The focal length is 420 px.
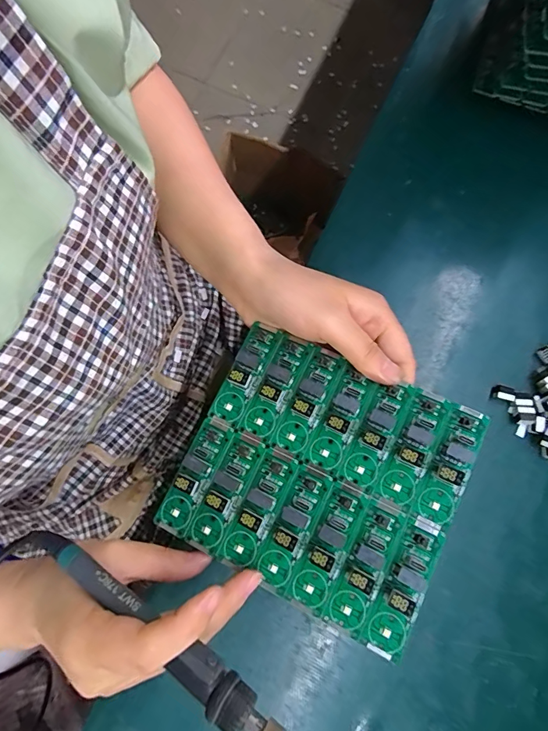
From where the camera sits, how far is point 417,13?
110.1cm

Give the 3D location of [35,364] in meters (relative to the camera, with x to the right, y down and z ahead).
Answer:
(-0.102, -0.001, 0.181)

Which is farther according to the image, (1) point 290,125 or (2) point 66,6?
(1) point 290,125

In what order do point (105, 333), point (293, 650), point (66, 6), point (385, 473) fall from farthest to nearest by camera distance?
point (293, 650) → point (385, 473) → point (105, 333) → point (66, 6)

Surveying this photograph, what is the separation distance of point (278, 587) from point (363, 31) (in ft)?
4.821

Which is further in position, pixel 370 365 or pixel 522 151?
pixel 522 151

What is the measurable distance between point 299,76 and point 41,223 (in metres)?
1.244

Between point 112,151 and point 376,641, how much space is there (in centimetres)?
27.3

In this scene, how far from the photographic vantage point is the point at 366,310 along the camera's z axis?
248 millimetres

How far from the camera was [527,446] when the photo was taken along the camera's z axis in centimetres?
31.1

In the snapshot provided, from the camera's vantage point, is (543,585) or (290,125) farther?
(290,125)

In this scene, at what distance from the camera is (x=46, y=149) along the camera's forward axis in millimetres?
172

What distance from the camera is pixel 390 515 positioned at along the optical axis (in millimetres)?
230

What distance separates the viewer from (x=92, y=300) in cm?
20.2

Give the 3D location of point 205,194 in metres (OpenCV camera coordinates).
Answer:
(-0.044, -0.110, 0.271)

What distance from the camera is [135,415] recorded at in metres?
0.360

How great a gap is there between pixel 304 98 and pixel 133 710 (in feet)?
4.342

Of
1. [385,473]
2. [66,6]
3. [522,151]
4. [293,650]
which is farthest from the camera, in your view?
[522,151]

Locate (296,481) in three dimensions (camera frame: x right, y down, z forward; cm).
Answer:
(1.3, 6.6, 24.2)

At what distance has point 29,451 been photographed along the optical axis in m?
0.206

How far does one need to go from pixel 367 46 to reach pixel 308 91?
0.224 m

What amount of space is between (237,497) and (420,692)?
0.190 meters

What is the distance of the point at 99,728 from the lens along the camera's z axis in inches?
10.73
